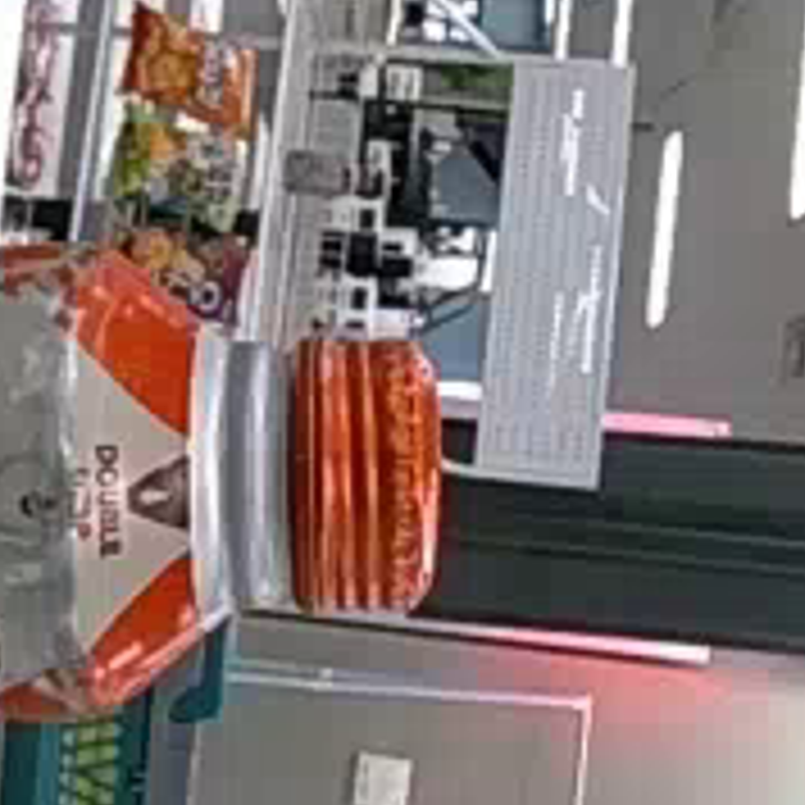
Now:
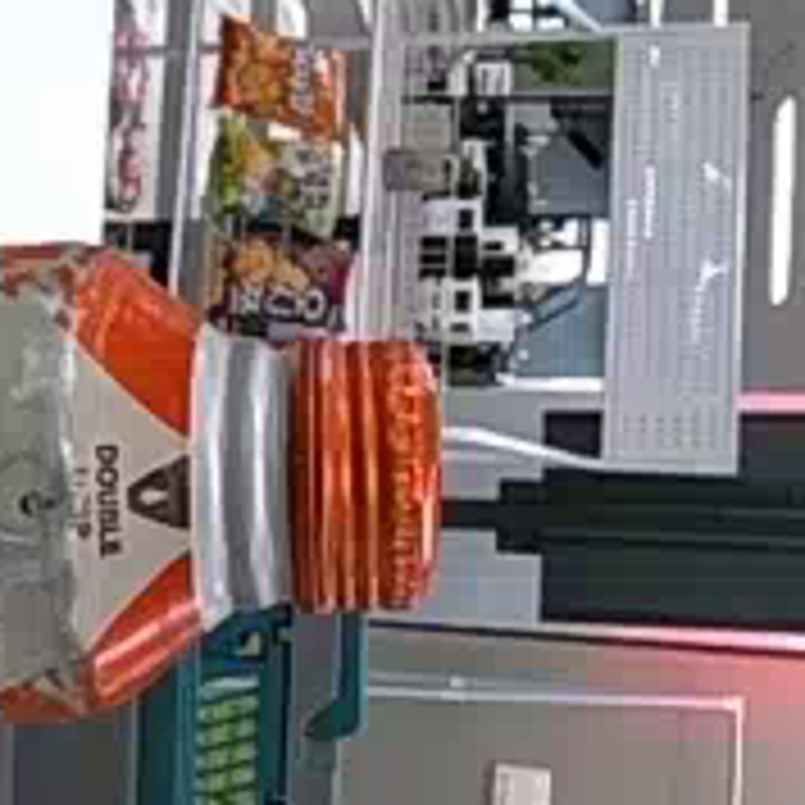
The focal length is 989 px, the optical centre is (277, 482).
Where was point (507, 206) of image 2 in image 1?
[408, 209]
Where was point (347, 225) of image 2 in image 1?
[247, 220]
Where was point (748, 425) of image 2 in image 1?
[610, 443]
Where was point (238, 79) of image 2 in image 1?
[148, 67]
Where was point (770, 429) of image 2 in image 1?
[630, 448]
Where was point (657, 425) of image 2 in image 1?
[527, 437]
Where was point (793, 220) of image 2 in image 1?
[673, 248]
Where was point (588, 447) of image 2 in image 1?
[463, 455]
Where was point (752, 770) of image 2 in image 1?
[596, 766]
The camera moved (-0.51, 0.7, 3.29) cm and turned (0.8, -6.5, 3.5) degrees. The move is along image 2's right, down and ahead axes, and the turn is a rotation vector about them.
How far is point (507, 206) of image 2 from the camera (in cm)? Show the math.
In image 1: (408, 209)
Lens distortion: small
Without the rotation = (408, 209) rotated by (-0.8, 6.5, -3.5) degrees = (507, 207)
Shift in y = 207 - 206 = 1 px, too small to triangulate
Estimated depth ≈ 816.6 cm
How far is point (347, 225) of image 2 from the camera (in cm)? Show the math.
In image 1: (247, 220)
Lens distortion: small
Without the rotation = (247, 220) rotated by (-0.8, 6.5, -3.5) degrees = (344, 233)
Shift in y = 233 - 225 = 8 px, too small to triangulate
Estimated depth ≈ 163.5 cm
